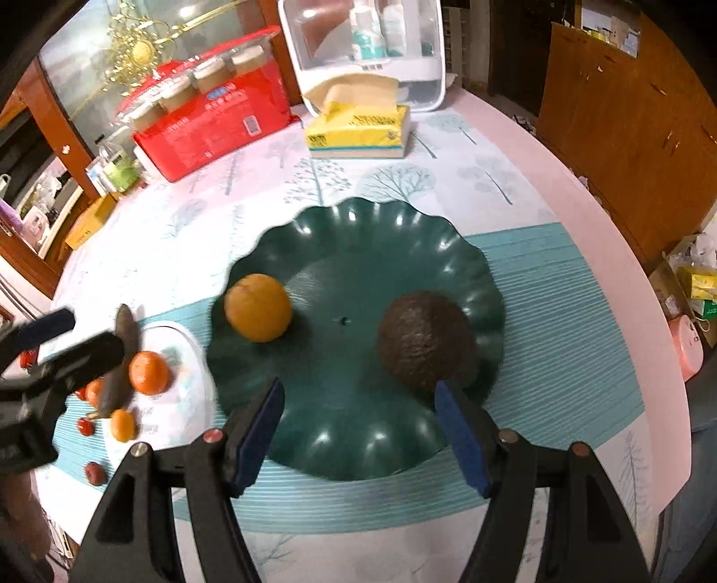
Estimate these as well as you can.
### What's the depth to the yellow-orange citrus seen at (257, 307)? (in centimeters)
about 18.5 cm

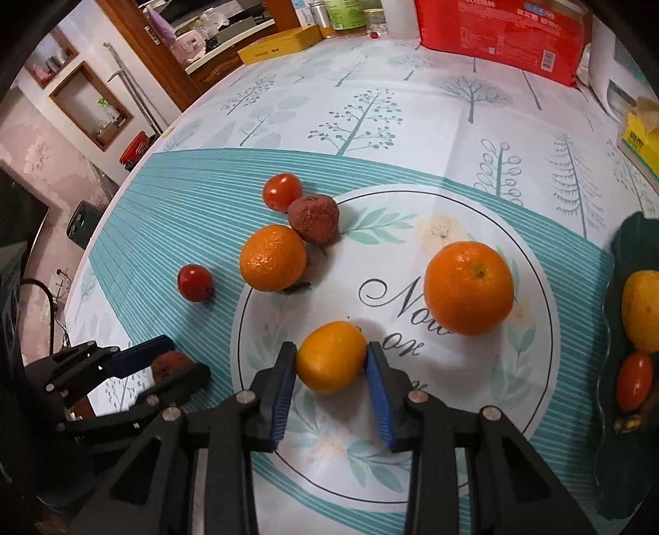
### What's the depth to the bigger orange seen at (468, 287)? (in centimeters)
about 9.3 cm

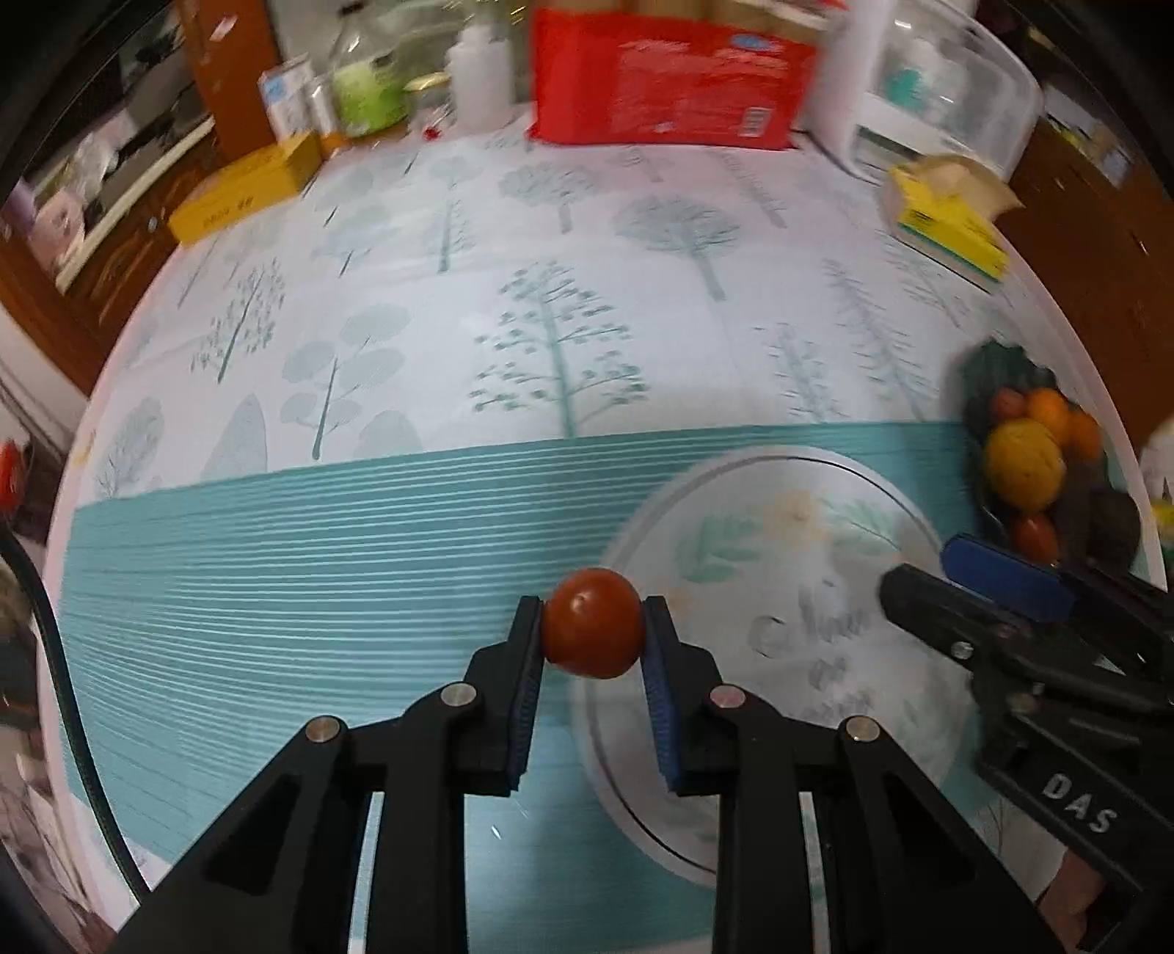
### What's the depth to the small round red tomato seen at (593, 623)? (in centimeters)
about 10.1 cm

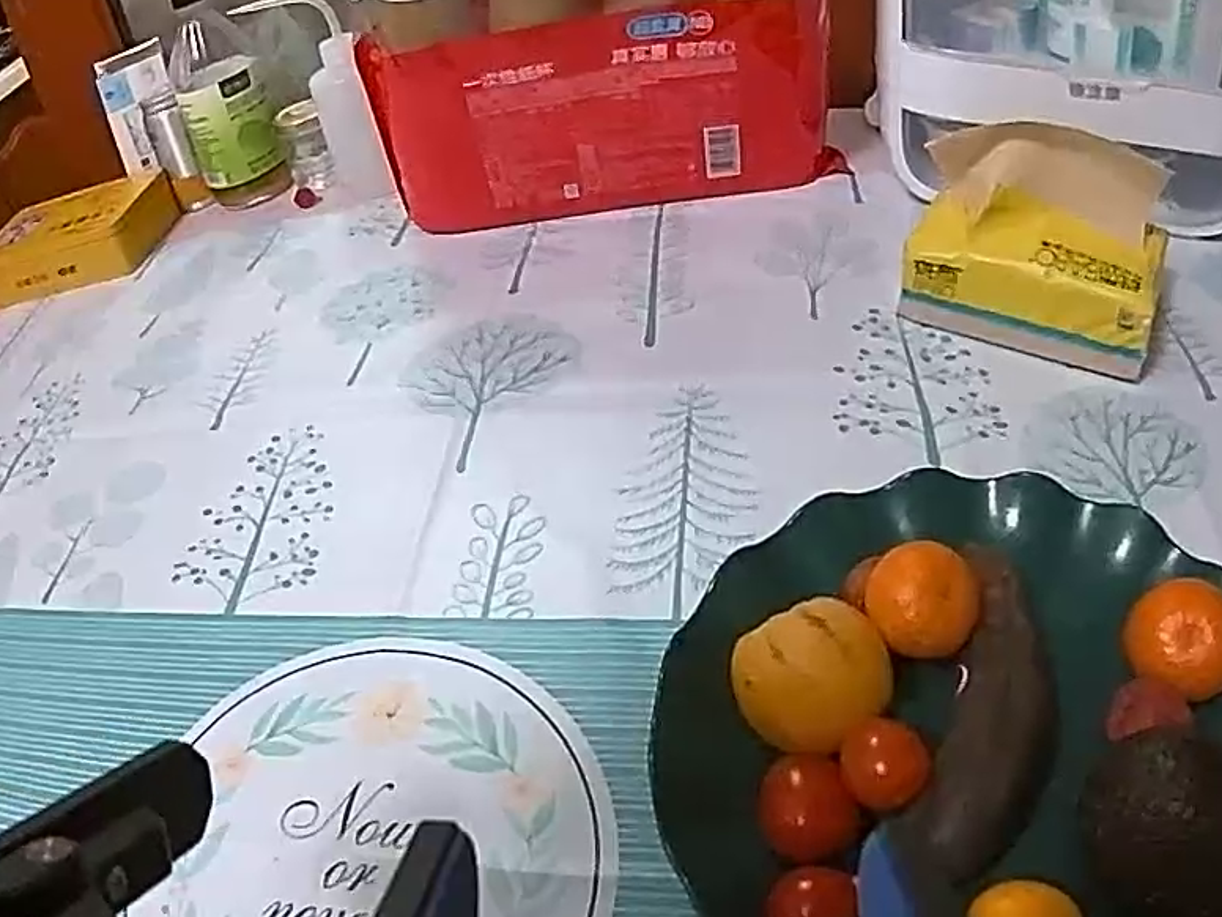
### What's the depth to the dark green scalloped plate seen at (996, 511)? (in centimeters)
about 37.2 cm

